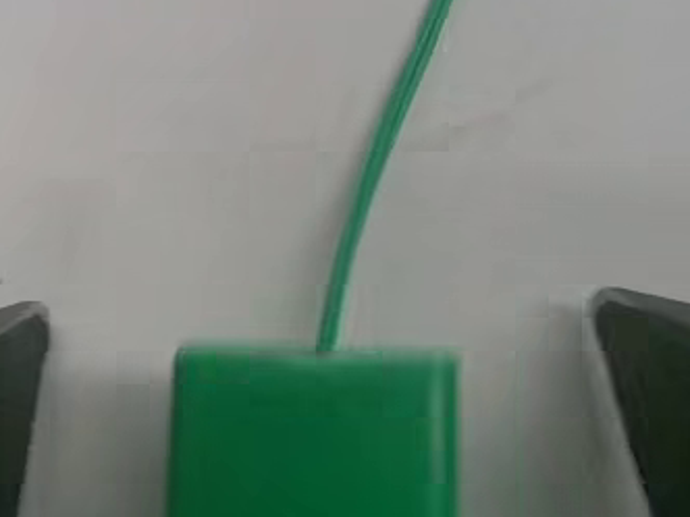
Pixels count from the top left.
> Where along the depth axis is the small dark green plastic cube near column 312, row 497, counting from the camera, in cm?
approx. 7.6 cm
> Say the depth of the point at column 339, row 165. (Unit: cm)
approx. 12.1 cm
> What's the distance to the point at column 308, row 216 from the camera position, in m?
approx. 0.119 m
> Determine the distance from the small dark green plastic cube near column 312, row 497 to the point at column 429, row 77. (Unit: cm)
approx. 6.8 cm
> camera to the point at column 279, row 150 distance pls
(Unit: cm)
approx. 12.2 cm
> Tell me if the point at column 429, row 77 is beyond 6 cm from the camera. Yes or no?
yes
